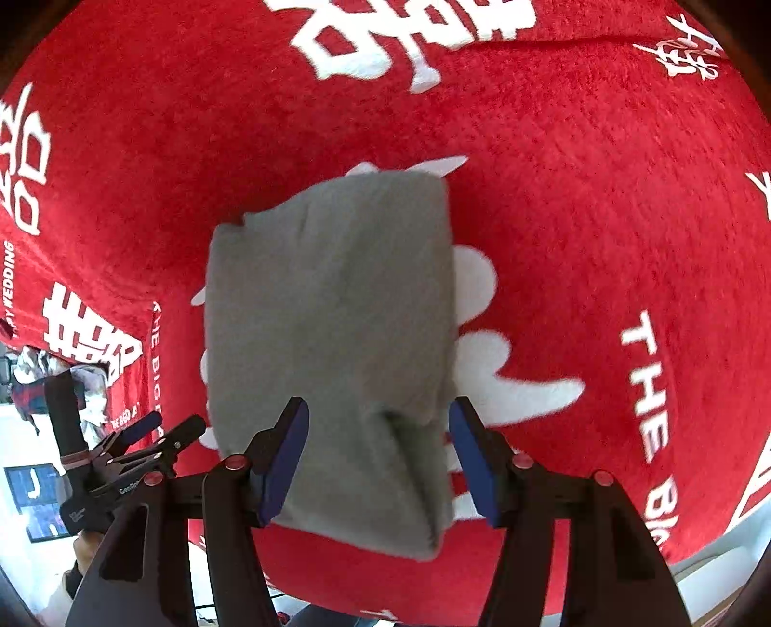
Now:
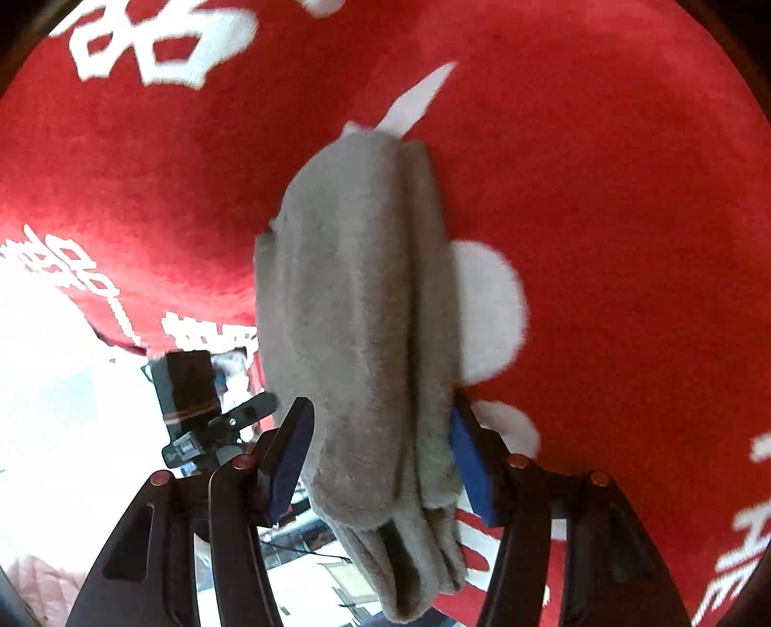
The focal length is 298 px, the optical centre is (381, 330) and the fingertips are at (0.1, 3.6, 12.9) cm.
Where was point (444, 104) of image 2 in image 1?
[457, 179]
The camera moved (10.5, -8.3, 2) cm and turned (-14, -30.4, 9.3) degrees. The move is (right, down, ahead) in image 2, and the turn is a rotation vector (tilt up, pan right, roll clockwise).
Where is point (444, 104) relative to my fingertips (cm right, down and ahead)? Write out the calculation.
Match in image 1: (457, 179)
Lens distortion: noticeable, but triangulation still works here
Without the rotation = (457, 179) rotated by (14, 30.4, -9.3) degrees = (669, -53)
Parallax in x = 669 - 444 = 225 px
Pixels from centre = 669 - 381 = 288 px
Depth = (focal length * move right - pixels from centre * move ahead) / parallax = (298 * 10.5 - 288 * 2) / 225 = (3129 - 576) / 225 = 2553 / 225 = 11.3 cm
Right of the camera ~ 3.1 cm
Down from the camera ~ -11.1 cm
Offset = (right, down, depth) - fingertips = (3.1, -11.1, 11.3) - (0.1, 3.6, 12.9) = (3.0, -14.7, -1.6) cm
Between the fingers? no
